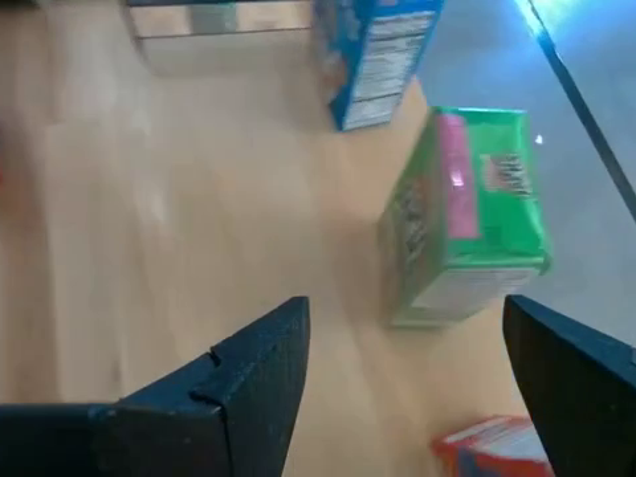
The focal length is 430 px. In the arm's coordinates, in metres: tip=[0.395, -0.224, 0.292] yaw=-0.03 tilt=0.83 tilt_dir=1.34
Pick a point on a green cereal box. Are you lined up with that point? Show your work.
Green cereal box: at (461, 232)
Spot straight below the gripper: (334, 385)
Offset right in the image ≈ 0.029 m
Offset up in the image ≈ 0.039 m
Image right, in the arm's axes = (cos(yaw), sin(yaw)) = (cos(-0.03), sin(-0.03)) = (1.000, -0.030)
Image up, in the arm's axes = (-sin(yaw), cos(yaw)) = (0.030, 1.000)
Move = offset right × image right + offset up × image up = 0.029 × (1.000, -0.030) + 0.039 × (0.030, 1.000) = (0.030, 0.038) m
Goal = tip + move = (0.395, -0.224) + (0.030, 0.038) = (0.425, -0.186) m
Distance to move = √(0.030² + 0.038²) = 0.048 m
Lined up (within 0.02 m)? 0.048 ≥ 0.02, so no
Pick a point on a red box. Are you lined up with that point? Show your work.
Red box: at (497, 448)
Spot straight below the gripper: (334, 385)
Offset right in the image ≈ 0.061 m
Offset up in the image ≈ -0.032 m
Image right, in the arm's axes = (cos(yaw), sin(yaw)) = (cos(-0.03), sin(-0.03)) = (1.000, -0.030)
Image up, in the arm's axes = (-sin(yaw), cos(yaw)) = (0.030, 1.000)
Move = offset right × image right + offset up × image up = 0.061 × (1.000, -0.030) + (-0.032) × (0.030, 1.000) = (0.060, -0.034) m
Goal = tip + move = (0.395, -0.224) + (0.060, -0.034) = (0.455, -0.258) m
Distance to move = √(0.060² + (-0.034)²) = 0.069 m
Lined up (within 0.02 m)? 0.069 ≥ 0.02, so no
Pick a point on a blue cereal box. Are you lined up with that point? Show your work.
Blue cereal box: at (370, 32)
Spot straight below the gripper: (334, 385)
Offset right in the image ≈ 0.000 m
Offset up in the image ≈ 0.164 m
Image right, in the arm's axes = (cos(yaw), sin(yaw)) = (cos(-0.03), sin(-0.03)) = (1.000, -0.030)
Image up, in the arm's axes = (-sin(yaw), cos(yaw)) = (0.030, 1.000)
Move = offset right × image right + offset up × image up = 0.000 × (1.000, -0.030) + 0.164 × (0.030, 1.000) = (0.005, 0.164) m
Goal = tip + move = (0.395, -0.224) + (0.005, 0.164) = (0.400, -0.060) m
Distance to move = √(0.005² + 0.164²) = 0.164 m
Lined up (within 0.02 m)? 0.164 ≥ 0.02, so no
